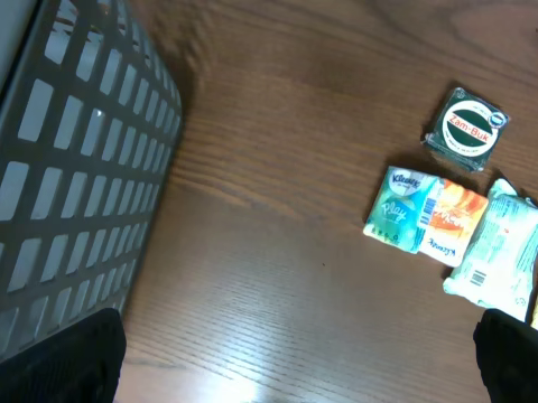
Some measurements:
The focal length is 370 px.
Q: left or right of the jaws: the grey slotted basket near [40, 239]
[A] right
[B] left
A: [B]
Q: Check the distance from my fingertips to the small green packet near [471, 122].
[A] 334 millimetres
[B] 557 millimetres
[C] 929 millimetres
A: [A]
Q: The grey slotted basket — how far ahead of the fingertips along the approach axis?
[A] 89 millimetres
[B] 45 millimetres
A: [A]
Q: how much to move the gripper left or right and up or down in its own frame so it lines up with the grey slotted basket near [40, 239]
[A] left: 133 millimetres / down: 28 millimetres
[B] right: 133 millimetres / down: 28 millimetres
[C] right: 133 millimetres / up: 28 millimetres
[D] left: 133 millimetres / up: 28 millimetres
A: [A]
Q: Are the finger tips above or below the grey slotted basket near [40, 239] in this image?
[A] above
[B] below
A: [B]
